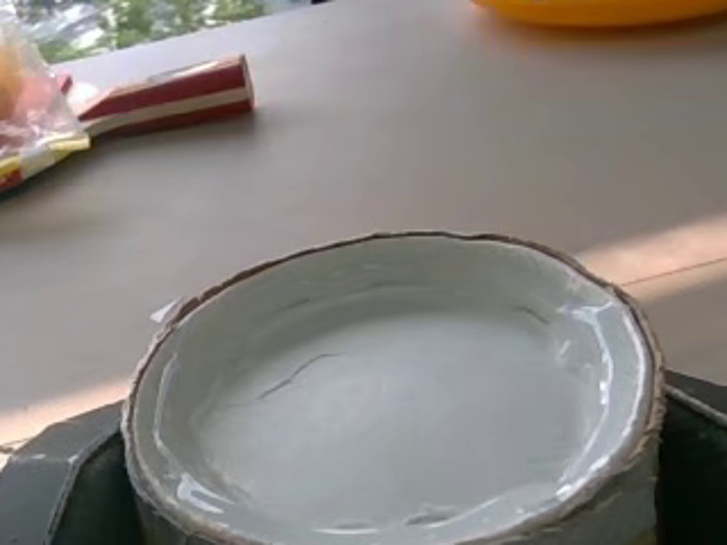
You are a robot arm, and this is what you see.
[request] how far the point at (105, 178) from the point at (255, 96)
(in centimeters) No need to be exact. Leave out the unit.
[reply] 10
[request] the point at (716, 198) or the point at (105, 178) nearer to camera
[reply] point at (716, 198)
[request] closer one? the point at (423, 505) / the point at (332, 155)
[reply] point at (423, 505)
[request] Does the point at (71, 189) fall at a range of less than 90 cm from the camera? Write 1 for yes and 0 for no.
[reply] 1
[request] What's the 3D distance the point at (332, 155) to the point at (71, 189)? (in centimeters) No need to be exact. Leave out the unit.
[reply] 12
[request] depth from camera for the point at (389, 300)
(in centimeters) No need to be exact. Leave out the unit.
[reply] 11
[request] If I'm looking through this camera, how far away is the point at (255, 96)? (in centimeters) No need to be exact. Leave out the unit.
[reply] 46
